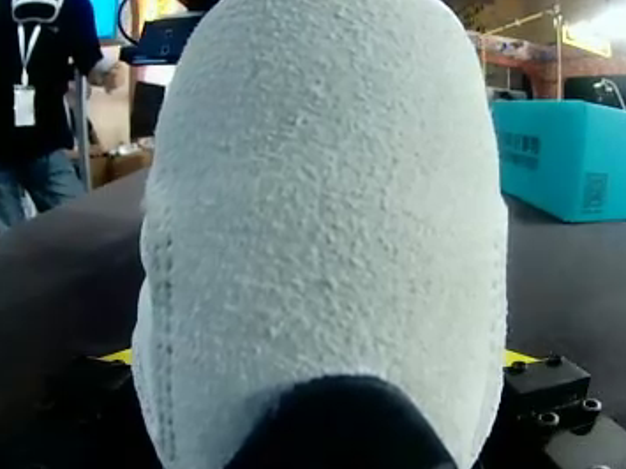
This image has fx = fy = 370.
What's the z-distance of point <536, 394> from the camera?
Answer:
roughly 6.4 centimetres
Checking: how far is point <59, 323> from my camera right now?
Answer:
roughly 17.4 centimetres
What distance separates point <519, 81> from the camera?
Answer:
roughly 501.1 centimetres
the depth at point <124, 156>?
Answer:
roughly 173.1 centimetres
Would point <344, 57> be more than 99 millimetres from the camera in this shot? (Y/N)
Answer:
N
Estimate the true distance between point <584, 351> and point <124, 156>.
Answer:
roughly 199.7 centimetres
